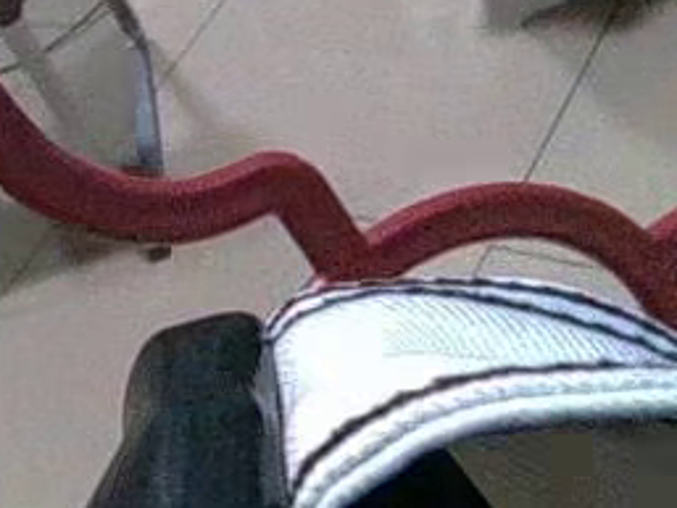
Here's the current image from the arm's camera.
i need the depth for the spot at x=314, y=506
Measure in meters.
Roughly 0.063 metres

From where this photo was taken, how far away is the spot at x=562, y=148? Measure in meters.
Roughly 1.199 metres

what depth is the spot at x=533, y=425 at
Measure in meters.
Roughly 0.067 metres

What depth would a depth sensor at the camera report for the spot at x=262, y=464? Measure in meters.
Roughly 0.064 metres

